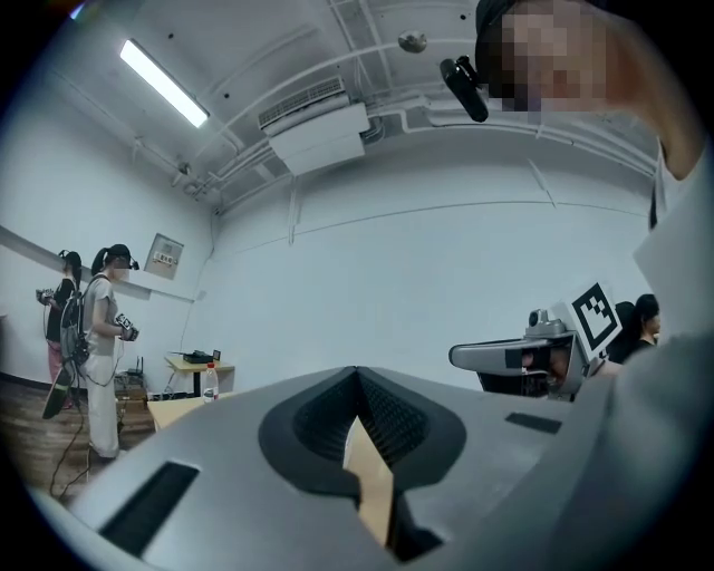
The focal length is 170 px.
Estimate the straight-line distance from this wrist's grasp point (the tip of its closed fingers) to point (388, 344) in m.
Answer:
1.126

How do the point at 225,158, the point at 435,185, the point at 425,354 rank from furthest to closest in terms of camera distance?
the point at 225,158 > the point at 435,185 > the point at 425,354

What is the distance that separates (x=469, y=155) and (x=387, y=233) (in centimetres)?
140.9

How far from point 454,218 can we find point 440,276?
1.785 feet

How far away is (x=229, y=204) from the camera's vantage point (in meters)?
2.233

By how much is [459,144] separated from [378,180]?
1.132 meters

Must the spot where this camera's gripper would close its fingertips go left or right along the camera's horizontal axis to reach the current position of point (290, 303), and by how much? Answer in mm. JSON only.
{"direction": "left", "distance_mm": 613}

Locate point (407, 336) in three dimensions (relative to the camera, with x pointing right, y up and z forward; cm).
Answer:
(36.1, -36.3, 112.5)

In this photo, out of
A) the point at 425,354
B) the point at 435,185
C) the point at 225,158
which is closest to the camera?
the point at 425,354

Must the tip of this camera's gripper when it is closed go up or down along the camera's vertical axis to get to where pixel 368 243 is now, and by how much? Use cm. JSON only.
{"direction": "up", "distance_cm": 40.5}

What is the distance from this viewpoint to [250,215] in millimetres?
2148

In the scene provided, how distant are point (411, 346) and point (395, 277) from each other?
52.1 cm

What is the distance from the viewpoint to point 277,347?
55.75 inches

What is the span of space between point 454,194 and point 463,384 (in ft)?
5.118

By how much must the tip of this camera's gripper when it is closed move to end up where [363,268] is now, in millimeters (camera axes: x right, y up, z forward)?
(49, 187, 1262)

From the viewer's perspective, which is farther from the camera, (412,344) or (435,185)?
(435,185)

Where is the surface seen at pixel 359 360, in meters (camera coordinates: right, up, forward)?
(0.027, -0.561, 1.174)

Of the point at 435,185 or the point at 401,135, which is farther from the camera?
the point at 401,135

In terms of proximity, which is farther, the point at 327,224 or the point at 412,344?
the point at 327,224

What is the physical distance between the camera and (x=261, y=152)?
157.2 centimetres

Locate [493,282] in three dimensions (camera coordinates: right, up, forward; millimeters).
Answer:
(997, 13, 1026)

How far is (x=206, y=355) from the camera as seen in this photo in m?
1.440

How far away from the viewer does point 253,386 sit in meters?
1.383

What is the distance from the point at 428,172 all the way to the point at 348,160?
3.464 feet

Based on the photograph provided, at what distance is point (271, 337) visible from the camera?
1464mm

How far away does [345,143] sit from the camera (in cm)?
138.7

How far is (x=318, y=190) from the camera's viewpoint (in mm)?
1883
